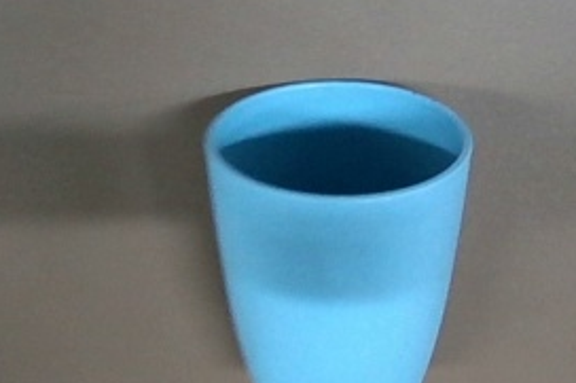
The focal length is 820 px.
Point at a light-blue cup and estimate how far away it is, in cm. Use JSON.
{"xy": [335, 176], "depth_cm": 28.3}
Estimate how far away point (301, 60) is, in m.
0.271
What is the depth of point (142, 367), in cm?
31.5
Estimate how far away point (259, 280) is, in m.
0.242
